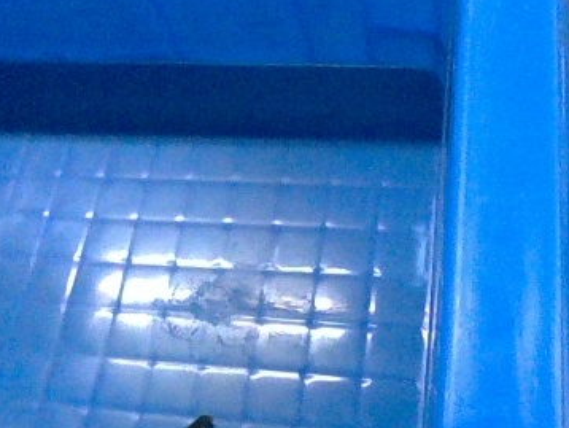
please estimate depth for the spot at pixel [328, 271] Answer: 10.3 inches
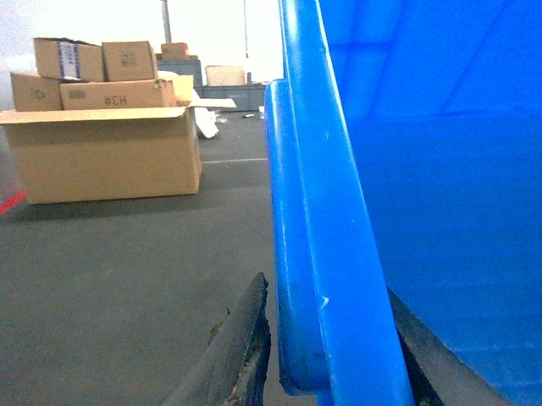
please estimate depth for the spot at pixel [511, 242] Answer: 9.8 inches
